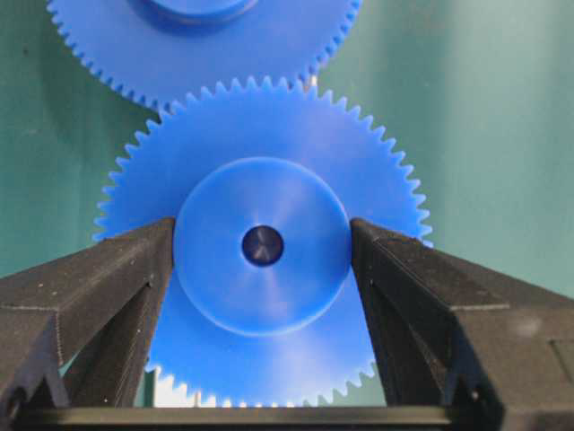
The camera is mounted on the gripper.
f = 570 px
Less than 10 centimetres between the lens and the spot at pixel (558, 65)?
no
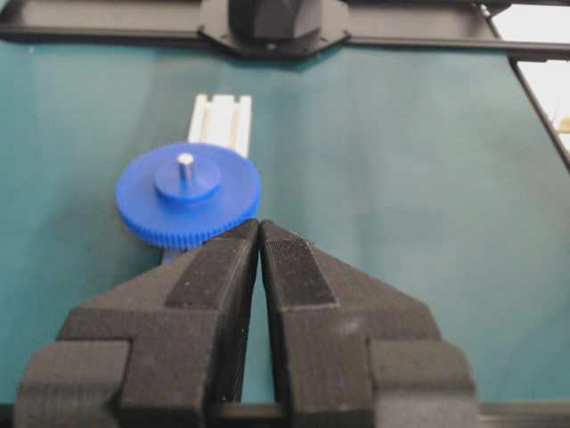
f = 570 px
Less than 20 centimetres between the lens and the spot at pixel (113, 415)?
yes
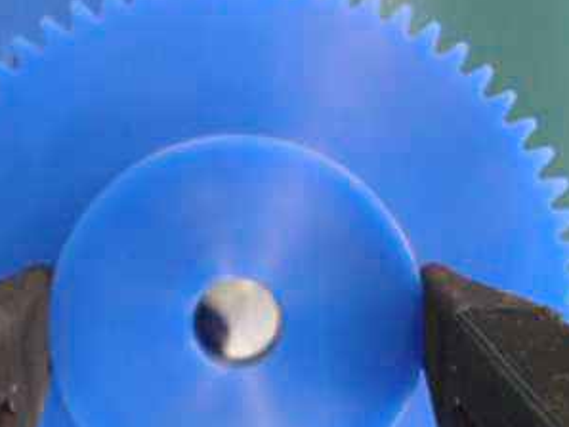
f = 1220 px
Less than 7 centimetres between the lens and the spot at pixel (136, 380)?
no
